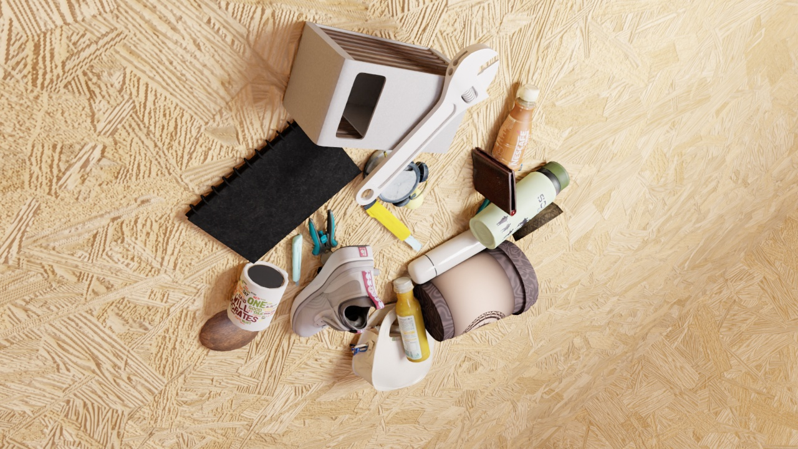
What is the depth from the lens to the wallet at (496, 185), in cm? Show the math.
Opposite edges: (474, 148), (512, 215)
True size across the line of sight: about 14.6 cm
Apparent size = sqrt((512 - 474)^2 + (215 - 148)^2) = 77 px
Focal length: about 570 px
Distance from the camera = focal length * true size / apparent size = 570 * 14.6 / 77 = 108.1 cm
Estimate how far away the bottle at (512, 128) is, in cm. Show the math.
Opposite edges: (528, 84), (505, 165)
True size across the line of sight: about 15.4 cm
Apparent size = sqrt((528 - 505)^2 + (165 - 84)^2) = 84 px
Distance from the camera = focal length * true size / apparent size = 570 * 15.4 / 84 = 104.5 cm
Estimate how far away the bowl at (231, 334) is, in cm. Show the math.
Opposite edges: (207, 320), (244, 345)
True size across the line of sight: about 8.0 cm
Apparent size = sqrt((244 - 207)^2 + (345 - 320)^2) = 45 px
Distance from the camera = focal length * true size / apparent size = 570 * 8.0 / 45 = 101.3 cm
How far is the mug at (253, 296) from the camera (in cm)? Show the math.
Opposite edges: (270, 263), (242, 329)
True size across the line of sight: about 12.0 cm
Apparent size = sqrt((270 - 242)^2 + (329 - 263)^2) = 72 px
Distance from the camera = focal length * true size / apparent size = 570 * 12.0 / 72 = 95.0 cm
